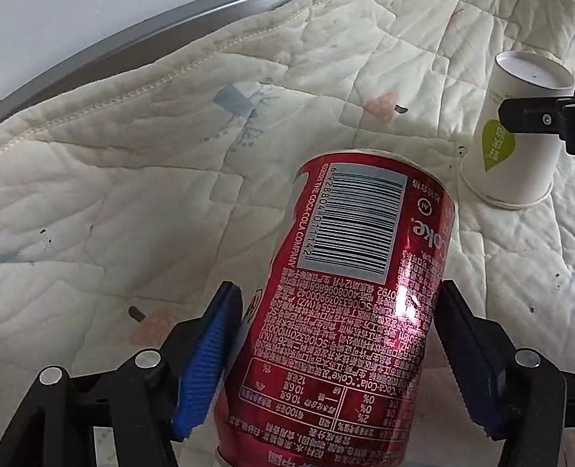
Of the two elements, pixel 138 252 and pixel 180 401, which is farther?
pixel 138 252

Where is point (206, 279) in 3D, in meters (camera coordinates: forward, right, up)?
(0.192, -0.045, -0.025)

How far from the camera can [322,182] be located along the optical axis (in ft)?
0.367

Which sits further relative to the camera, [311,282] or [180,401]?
[311,282]

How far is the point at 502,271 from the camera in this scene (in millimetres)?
176

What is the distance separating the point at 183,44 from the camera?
0.153m

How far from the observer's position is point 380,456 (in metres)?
0.079

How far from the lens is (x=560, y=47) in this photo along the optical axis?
235mm

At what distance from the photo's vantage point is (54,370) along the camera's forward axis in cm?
7.5

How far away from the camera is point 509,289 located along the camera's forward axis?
6.64 inches

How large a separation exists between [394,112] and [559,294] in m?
0.168

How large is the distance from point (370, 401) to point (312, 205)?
5.9 centimetres

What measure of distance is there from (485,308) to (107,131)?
0.671 ft

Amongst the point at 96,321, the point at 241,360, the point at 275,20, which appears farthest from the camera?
the point at 96,321

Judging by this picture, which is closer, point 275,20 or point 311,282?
point 311,282

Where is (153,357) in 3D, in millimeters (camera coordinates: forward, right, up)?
(81, -34, -31)

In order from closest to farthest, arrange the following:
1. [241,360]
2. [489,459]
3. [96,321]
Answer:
[241,360] → [489,459] → [96,321]

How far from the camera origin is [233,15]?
16.0 cm

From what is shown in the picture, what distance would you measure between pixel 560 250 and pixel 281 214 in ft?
0.583

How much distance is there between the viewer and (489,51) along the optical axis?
25.4cm

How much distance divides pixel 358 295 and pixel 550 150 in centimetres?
15.7

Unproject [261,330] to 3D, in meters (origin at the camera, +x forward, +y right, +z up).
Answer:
(0.095, -0.007, -0.026)

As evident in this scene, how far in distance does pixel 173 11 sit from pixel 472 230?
0.698 feet
